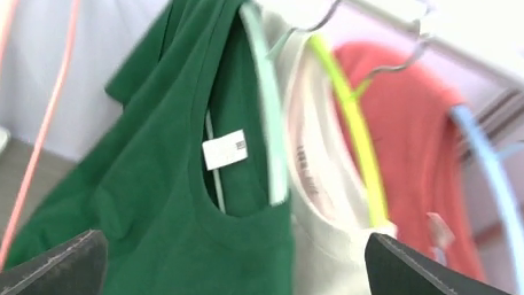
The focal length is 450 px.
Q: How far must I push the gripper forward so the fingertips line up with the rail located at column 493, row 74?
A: approximately 153 millimeters
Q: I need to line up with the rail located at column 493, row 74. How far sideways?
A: right: 160 millimeters
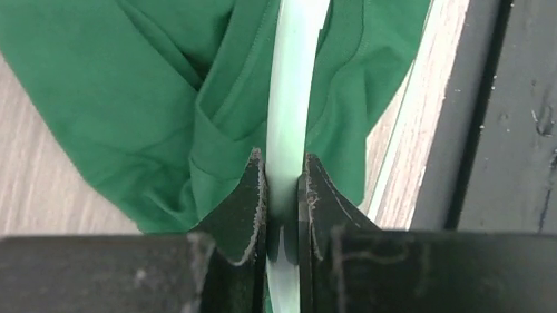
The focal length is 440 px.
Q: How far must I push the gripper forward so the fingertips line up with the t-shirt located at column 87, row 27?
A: approximately 113 millimeters
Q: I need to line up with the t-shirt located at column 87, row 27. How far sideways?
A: left: 116 millimeters
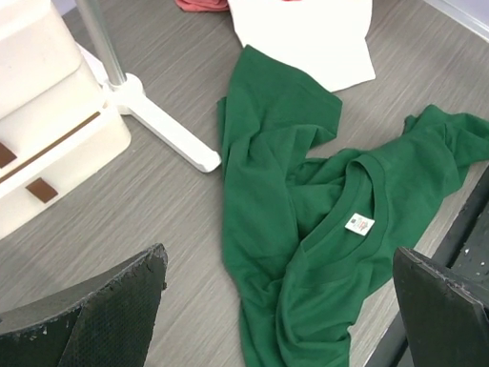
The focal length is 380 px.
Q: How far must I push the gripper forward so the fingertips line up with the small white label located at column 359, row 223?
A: approximately 220 millimeters
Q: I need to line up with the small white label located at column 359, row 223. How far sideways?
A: right: 96 millimeters
